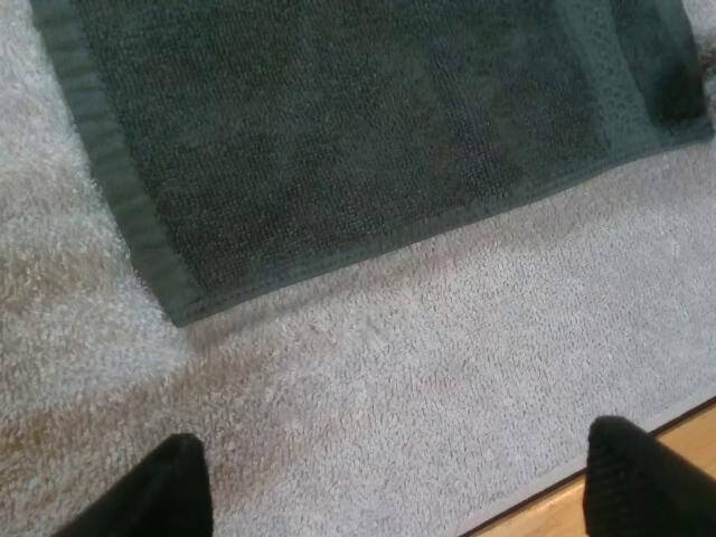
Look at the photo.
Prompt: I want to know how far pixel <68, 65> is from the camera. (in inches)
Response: 9 in

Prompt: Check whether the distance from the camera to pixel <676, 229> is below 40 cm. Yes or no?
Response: Yes

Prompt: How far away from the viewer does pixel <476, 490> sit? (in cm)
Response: 27 cm

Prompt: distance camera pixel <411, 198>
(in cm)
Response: 26 cm

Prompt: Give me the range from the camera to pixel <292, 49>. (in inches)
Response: 10 in

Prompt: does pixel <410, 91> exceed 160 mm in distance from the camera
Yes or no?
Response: Yes

